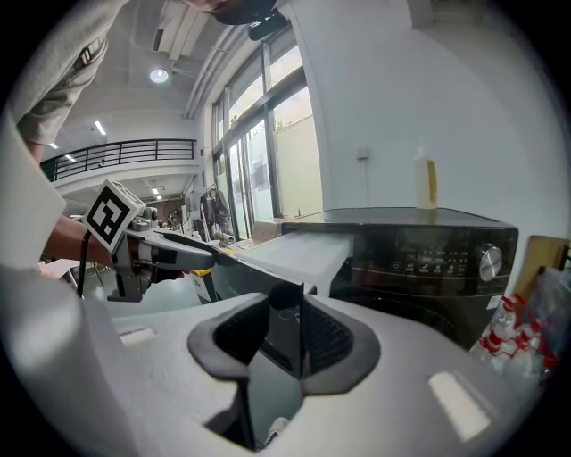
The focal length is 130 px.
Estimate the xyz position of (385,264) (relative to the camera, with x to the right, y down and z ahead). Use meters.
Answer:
(0.191, 0.068, 0.221)

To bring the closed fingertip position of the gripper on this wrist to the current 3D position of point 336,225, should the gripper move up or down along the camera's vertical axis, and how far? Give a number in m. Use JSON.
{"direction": "up", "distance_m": 0.062}

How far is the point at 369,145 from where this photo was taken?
787 mm

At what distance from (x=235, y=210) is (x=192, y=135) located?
11.853ft

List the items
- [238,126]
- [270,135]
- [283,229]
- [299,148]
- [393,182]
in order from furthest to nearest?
[238,126]
[270,135]
[299,148]
[393,182]
[283,229]

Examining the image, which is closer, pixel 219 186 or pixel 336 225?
pixel 336 225

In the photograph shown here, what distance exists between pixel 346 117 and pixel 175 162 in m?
4.90

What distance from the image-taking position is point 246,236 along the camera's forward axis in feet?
9.47

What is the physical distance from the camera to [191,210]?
4130 millimetres

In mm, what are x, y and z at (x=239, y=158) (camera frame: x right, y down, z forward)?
(-942, -1426, 2434)

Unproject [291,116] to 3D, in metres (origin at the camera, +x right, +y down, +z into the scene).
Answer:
(0.064, -1.542, 1.517)

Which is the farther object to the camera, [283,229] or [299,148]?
[299,148]

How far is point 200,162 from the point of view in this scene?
140.98 inches

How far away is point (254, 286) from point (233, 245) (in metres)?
1.54

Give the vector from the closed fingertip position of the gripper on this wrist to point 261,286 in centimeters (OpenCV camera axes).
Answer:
(-1.6, 0.0, 1.0)

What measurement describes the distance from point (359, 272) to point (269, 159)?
6.613ft

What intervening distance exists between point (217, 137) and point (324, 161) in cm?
373.4

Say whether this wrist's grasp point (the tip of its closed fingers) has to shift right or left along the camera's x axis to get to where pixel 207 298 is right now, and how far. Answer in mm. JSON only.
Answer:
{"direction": "left", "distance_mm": 592}

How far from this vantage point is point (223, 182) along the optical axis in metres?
3.25

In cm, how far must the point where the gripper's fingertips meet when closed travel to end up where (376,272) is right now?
23.1

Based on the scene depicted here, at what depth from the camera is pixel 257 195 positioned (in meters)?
2.33

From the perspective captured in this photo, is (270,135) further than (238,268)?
Yes

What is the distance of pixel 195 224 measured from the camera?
3.79 m

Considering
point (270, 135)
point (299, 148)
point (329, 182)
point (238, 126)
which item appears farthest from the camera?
point (238, 126)

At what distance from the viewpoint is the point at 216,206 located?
2.80 m

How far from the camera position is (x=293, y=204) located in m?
1.83

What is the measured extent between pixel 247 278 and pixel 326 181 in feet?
3.64
